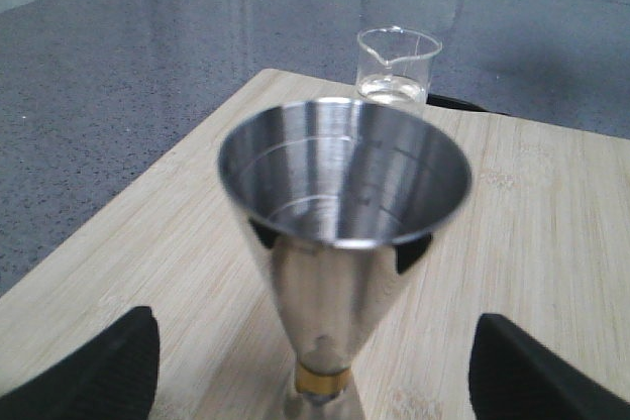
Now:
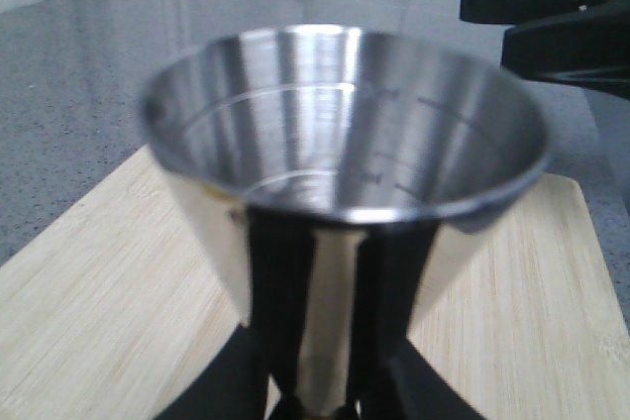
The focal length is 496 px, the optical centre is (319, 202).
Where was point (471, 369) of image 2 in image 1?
[532, 306]
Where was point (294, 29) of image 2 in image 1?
moved
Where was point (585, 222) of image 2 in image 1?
out of view
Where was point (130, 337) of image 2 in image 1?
[224, 263]
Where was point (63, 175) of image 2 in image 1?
[151, 129]
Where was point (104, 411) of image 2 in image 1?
[206, 318]
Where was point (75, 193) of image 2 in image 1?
[163, 145]
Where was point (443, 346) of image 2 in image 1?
[505, 286]
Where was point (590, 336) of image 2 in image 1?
out of view
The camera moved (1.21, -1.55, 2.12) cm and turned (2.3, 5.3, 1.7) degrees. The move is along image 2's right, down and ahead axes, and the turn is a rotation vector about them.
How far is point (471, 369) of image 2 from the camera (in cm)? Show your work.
In image 1: (532, 306)
Lens distortion: small
With the camera's turn undone = (532, 306) rotated by (-2.3, -5.3, -1.7) degrees = (484, 317)
Parallax in y = 317 − 369 = -52 px
Pixels from centre = 317 − 202 = 115 px
Depth = (focal length × move down − pixels from centre × move ahead) / parallax = (496 × (-1.55) − 115 × 2.12) / (-52) = (-768.8 − 243.8) / (-52) = -1012.6 / (-52) = 19.5 cm
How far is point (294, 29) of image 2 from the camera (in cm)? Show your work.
In image 1: it moved, so can't triangulate
Depth ≈ 9.4 cm
